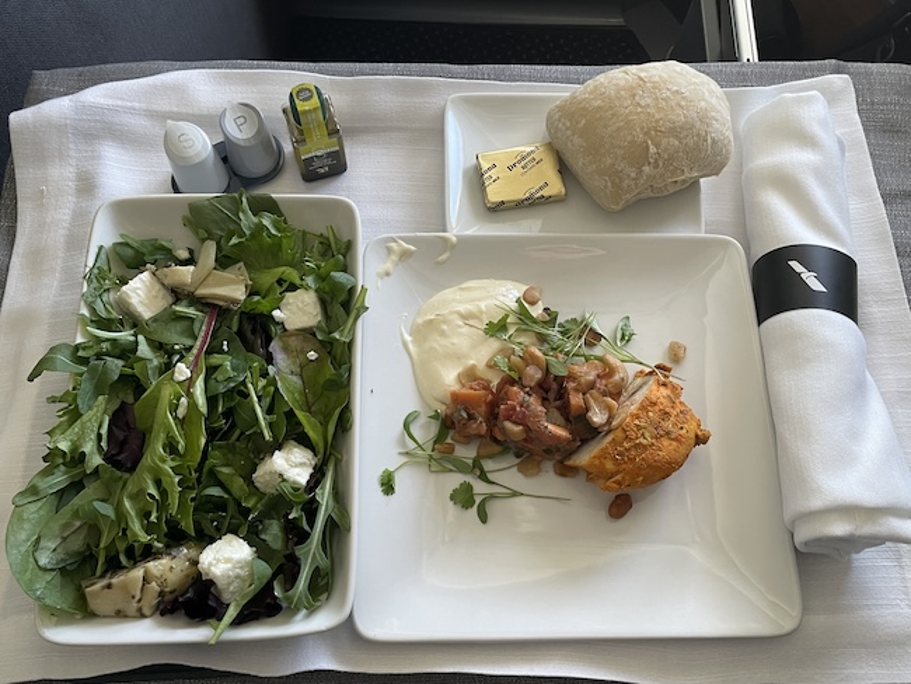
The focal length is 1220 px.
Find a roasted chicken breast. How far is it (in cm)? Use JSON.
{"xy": [642, 436], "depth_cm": 54.2}
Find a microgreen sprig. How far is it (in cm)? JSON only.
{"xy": [453, 466], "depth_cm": 56.4}
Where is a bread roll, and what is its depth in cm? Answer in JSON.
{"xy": [642, 132], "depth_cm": 60.0}
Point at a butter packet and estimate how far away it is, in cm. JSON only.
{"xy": [520, 177], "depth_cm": 62.6}
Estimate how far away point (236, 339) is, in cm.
55.8
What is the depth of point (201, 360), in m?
0.544
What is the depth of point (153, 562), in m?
0.510
